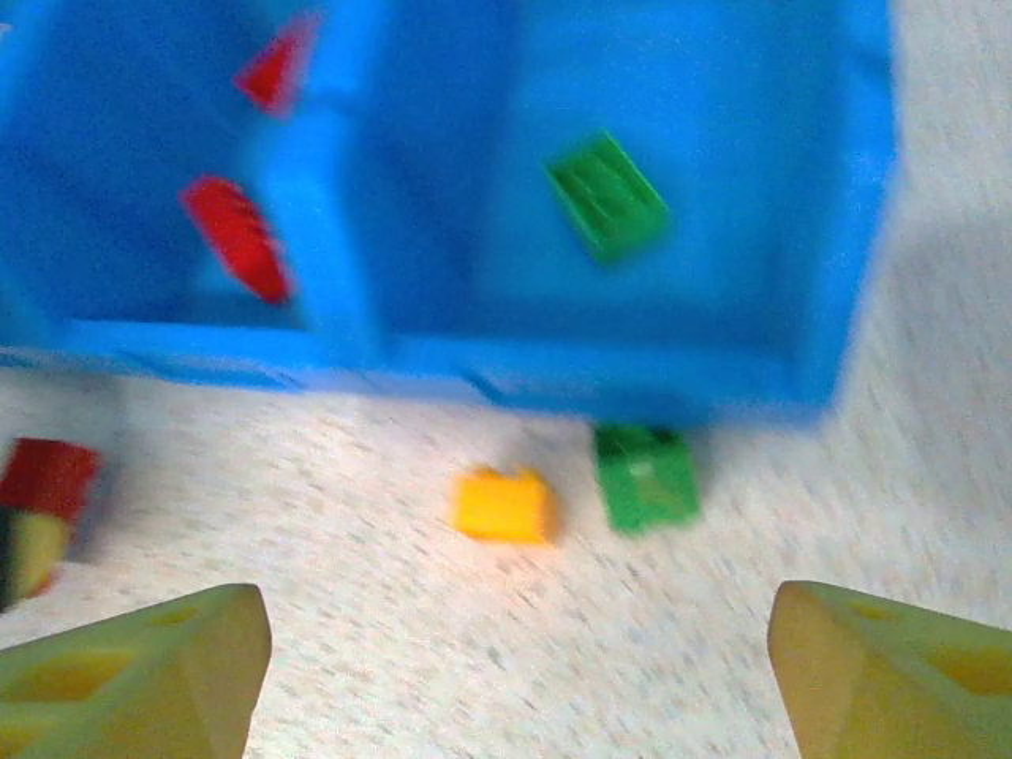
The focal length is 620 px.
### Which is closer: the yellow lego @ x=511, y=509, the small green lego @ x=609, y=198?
the yellow lego

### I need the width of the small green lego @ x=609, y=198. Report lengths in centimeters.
about 3.4 centimeters

